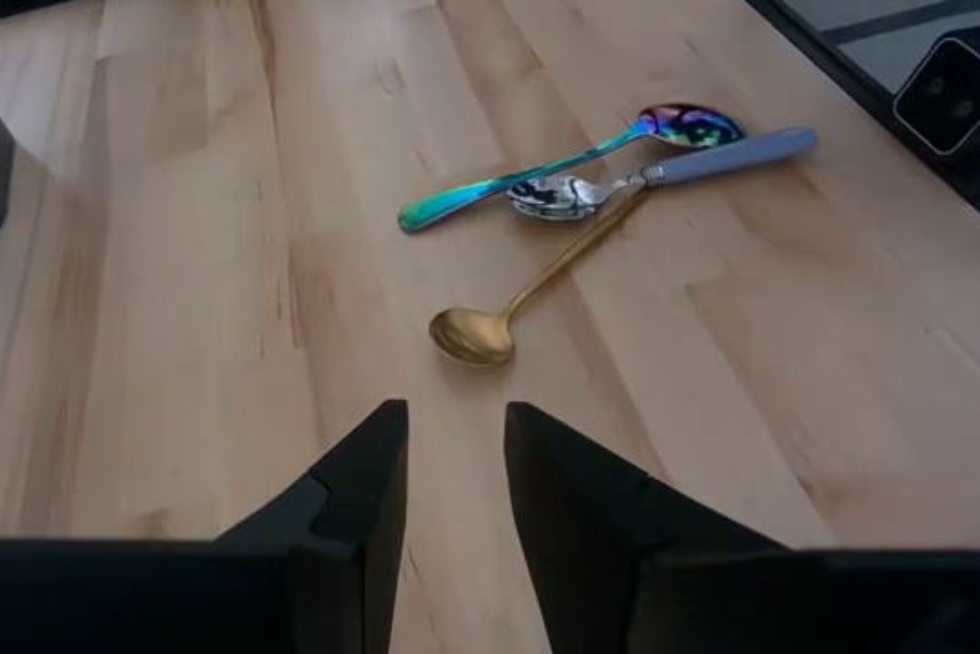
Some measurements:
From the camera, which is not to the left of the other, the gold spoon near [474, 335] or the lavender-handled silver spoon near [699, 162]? The lavender-handled silver spoon
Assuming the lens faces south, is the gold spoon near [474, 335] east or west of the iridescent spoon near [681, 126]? East
